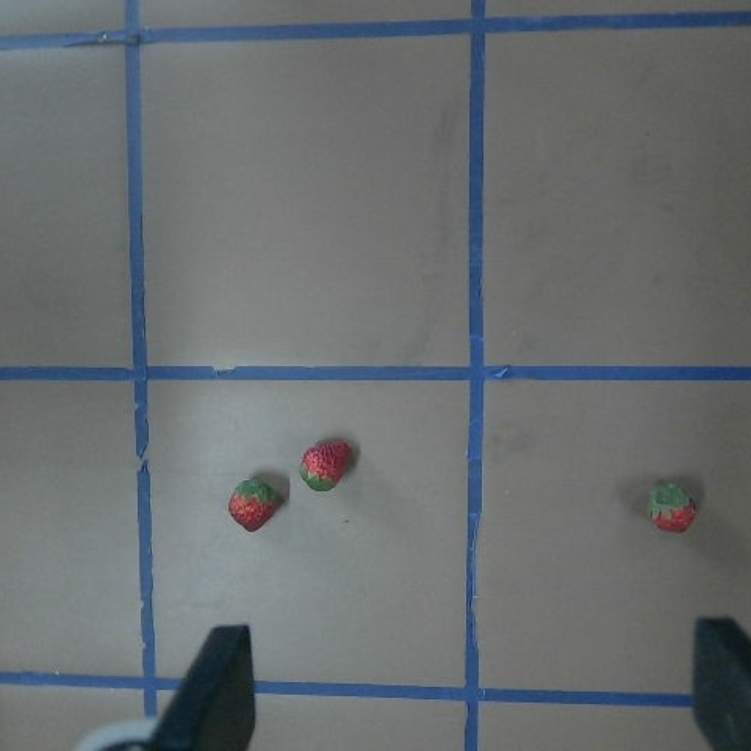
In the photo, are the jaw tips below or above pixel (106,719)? Above.
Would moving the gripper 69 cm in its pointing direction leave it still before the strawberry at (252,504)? No.
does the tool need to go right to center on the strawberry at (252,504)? No.
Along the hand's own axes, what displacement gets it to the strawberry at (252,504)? Left 12.7 cm, then down 6.5 cm, then forward 33.6 cm.
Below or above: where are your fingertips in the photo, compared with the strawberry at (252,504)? Below.
